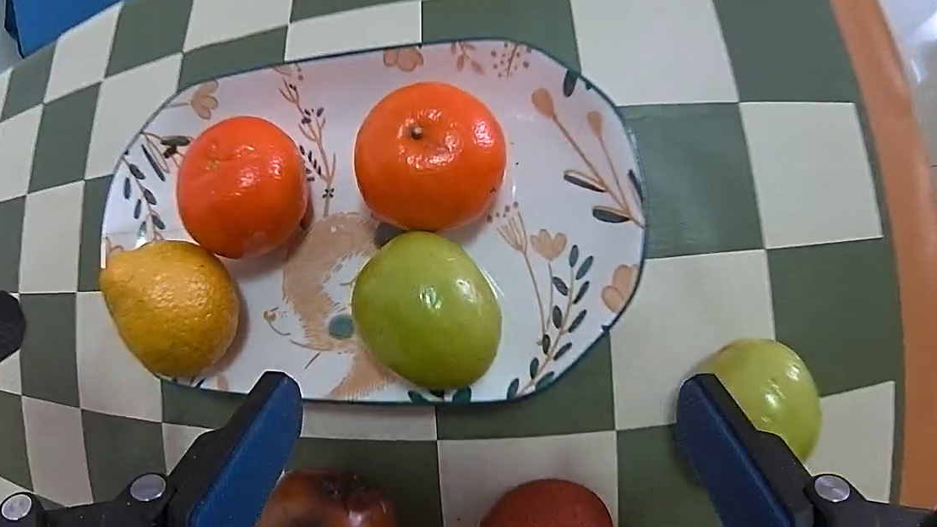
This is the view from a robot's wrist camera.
> For a 1 inch opening, is the green apple at (427, 312) narrow enough?
nope
> Depth-wise, the plate at (558, 244) or the lemon at (169, 297): which comes first?
The plate at (558, 244) and the lemon at (169, 297) differ in depth, and the closer of them is the lemon.
> How far is the green apple at (427, 312) away from the lemon at (169, 297)?
Straight-line distance, the green apple at (427, 312) to the lemon at (169, 297): 4.2 inches.
> Estimate how far from the lens the green apple at (427, 312) is.
In camera coordinates, the green apple at (427, 312) has a depth of 7.0 inches.
